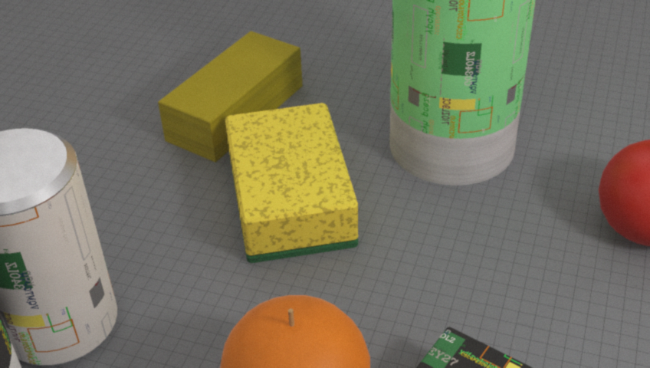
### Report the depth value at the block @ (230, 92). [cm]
64.1cm

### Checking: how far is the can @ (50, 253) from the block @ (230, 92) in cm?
22.2cm

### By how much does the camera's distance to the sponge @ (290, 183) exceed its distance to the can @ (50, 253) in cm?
10.9cm

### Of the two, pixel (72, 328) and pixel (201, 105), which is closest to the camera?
pixel (72, 328)

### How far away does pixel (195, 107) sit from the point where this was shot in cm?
62.9cm

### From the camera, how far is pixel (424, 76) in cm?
56.6cm

